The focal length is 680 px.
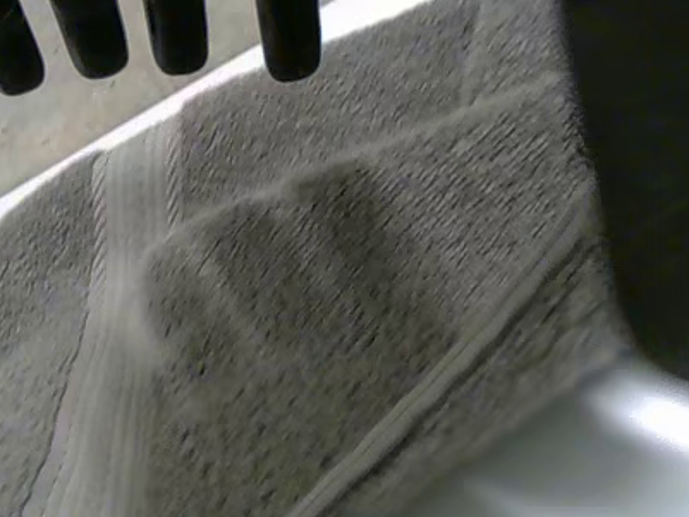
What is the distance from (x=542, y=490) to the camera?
0.216 metres

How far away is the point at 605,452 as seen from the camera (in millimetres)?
222

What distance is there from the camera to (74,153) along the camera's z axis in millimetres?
628

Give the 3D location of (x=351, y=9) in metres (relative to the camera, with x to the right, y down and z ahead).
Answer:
(0.006, -0.248, 0.675)

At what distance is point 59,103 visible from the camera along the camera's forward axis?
614mm

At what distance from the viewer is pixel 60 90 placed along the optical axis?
61.1cm

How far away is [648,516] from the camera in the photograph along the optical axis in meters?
0.204

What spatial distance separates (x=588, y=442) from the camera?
0.226 metres

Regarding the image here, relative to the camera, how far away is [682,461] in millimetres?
216

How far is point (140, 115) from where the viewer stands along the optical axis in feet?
2.111
